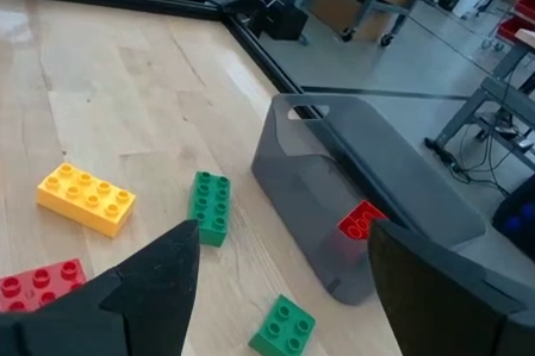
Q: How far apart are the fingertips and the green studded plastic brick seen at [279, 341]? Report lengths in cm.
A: 17.5
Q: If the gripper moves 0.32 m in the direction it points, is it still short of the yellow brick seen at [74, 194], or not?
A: no
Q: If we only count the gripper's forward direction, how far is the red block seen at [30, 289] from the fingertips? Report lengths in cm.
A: 8.9
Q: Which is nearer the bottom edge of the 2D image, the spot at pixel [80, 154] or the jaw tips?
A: the jaw tips
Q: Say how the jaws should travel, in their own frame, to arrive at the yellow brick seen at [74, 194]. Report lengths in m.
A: 0.135 left, 0.060 down and 0.159 forward
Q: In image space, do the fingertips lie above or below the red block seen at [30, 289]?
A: above
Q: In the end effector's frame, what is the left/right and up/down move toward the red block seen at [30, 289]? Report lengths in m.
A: 0.137 left and 0.089 down
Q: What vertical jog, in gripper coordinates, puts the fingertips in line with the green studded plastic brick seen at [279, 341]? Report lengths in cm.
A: 14.1 down
